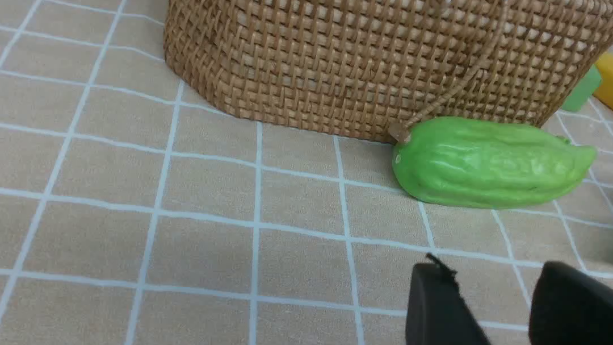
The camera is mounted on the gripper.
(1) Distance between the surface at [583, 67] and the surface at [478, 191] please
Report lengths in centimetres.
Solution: 9.1 centimetres.
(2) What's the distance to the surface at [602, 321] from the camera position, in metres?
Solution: 0.094 metres.
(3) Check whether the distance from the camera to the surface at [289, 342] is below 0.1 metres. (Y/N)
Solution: N.
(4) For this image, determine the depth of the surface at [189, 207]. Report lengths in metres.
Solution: 0.237 metres.
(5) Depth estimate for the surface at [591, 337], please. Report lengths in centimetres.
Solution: 9.4 centimetres.
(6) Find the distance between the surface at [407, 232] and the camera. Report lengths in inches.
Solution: 10.6 inches.
